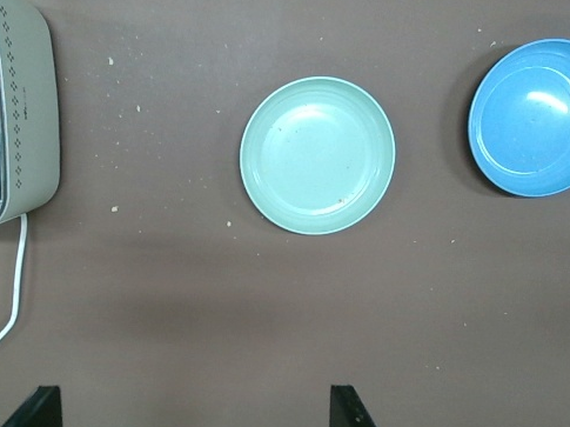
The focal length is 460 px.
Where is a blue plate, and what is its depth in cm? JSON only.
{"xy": [534, 111], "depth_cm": 59.4}
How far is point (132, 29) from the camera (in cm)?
55.7
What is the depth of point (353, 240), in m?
0.624
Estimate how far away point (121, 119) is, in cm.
57.7
